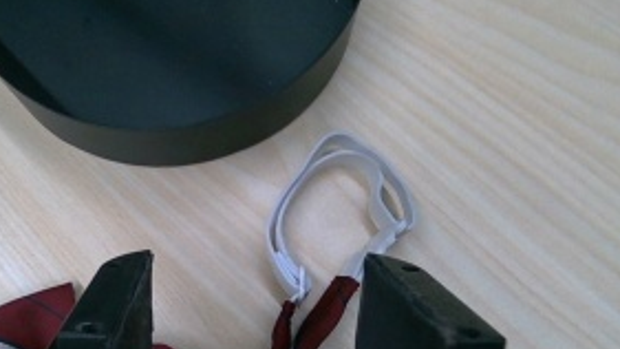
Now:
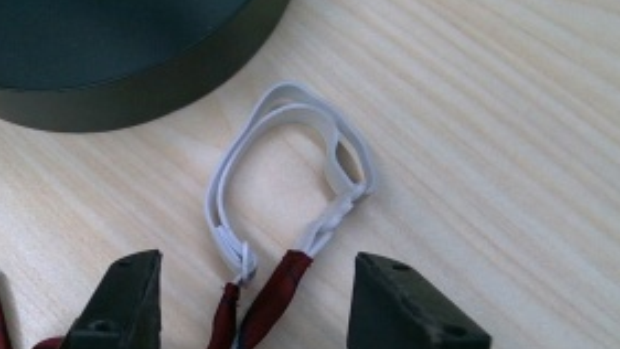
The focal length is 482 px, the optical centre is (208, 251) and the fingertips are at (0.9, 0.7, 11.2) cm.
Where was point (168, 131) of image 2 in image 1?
[231, 169]
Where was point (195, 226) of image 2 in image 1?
[254, 252]
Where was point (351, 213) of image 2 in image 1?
[394, 246]
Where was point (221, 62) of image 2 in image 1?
[283, 113]
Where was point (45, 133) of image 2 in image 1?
[123, 166]
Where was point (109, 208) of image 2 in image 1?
[177, 233]
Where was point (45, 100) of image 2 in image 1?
[125, 137]
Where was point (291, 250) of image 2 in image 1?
[340, 276]
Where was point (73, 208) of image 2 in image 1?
[146, 231]
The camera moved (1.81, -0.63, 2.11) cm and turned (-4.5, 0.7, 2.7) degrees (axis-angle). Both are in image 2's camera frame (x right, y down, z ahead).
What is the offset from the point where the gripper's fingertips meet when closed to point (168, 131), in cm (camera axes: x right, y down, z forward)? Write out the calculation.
Same point in image 1: (231, 169)
Lens distortion: small
Corrected for the turn = (231, 169) rotated by (4.5, -0.7, -2.7) degrees = (221, 129)
Parallax in x = 221 - 168 = 53 px
Pixels from centre = 221 - 208 = 13 px
Depth = (focal length × move right - pixels from centre × move ahead) / parallax = (482 × 1.81 - 13 × 2.11) / 53 = (872.42 - 27.43) / 53 = 844.99 / 53 = 15.9 cm
Right of the camera = (x - centre x) × depth / focal length = (168 - 208) × 15.9 / 482 = -1.3 cm
Down from the camera = (y - centre y) × depth / focal length = (131 - 251) × 15.9 / 482 = -4.0 cm
From the fingertips = (right, down, depth) - fingertips = (-1.3, -4.0, 15.9) - (0.9, 0.7, 11.2) = (-2.2, -4.7, 4.7) cm
Between the fingers? no
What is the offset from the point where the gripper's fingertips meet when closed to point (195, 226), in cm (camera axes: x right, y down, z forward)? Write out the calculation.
Same point in image 1: (254, 252)
Lens distortion: small
Corrected for the turn = (254, 252) rotated by (4.5, -0.7, -2.7) degrees = (247, 212)
Parallax in x = 247 - 195 = 52 px
Pixels from centre = 247 - 208 = 39 px
Depth = (focal length × move right - pixels from centre × move ahead) / parallax = (482 × 1.81 - 39 × 2.11) / 52 = (872.42 - 82.29) / 52 = 790.13 / 52 = 15.2 cm
Right of the camera = (x - centre x) × depth / focal length = (195 - 208) × 15.2 / 482 = -0.4 cm
Down from the camera = (y - centre y) × depth / focal length = (226 - 251) × 15.2 / 482 = -0.8 cm
From the fingertips = (right, down, depth) - fingertips = (-0.4, -0.8, 15.2) - (0.9, 0.7, 11.2) = (-1.3, -1.5, 4.0) cm
Between the fingers? no
